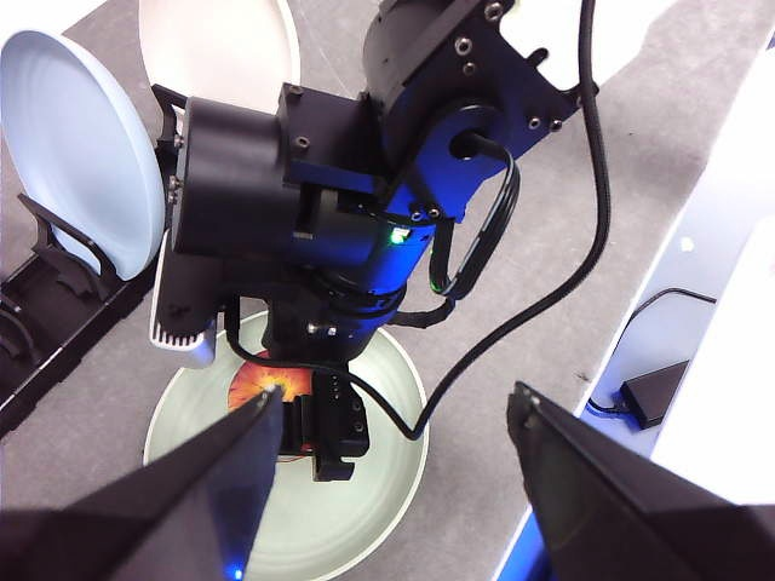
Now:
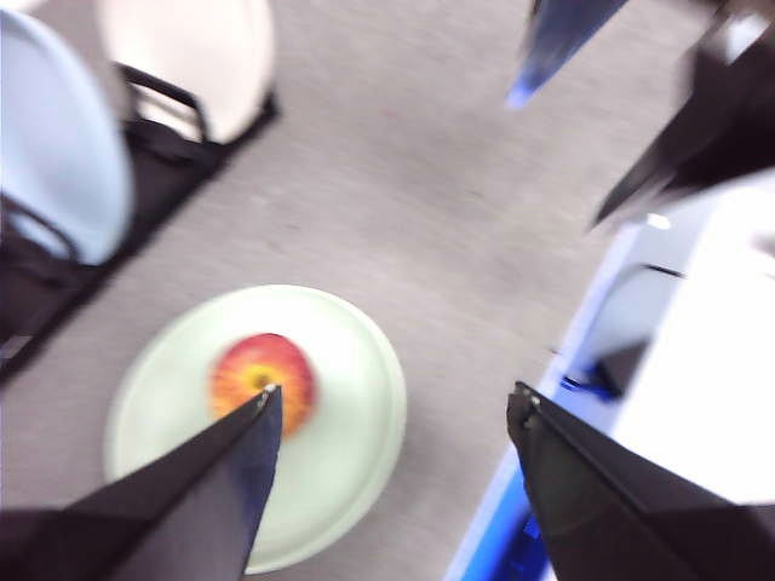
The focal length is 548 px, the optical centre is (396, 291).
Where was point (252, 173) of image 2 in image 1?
hidden
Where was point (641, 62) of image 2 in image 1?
[671, 86]
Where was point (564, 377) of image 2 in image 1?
[589, 400]
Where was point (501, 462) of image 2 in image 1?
hidden
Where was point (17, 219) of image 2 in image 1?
[54, 235]
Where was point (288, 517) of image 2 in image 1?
[311, 538]
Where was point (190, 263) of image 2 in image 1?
hidden
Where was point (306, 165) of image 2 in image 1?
hidden
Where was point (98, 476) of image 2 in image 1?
hidden
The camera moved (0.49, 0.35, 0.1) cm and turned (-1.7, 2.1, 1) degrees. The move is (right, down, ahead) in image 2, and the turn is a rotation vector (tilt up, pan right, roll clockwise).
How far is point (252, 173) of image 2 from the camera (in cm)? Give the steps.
Match in image 1: hidden, so can't triangulate
Depth ≈ 51.9 cm
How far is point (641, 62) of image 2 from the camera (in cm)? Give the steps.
Match in image 1: (671, 86)
Lens distortion: small
Corrected for the turn = (671, 86) rotated by (1.7, -2.1, -1) degrees = (646, 66)
Disparity in x = 646 - 641 = 5 px, too small to triangulate
Depth ≈ 54.5 cm
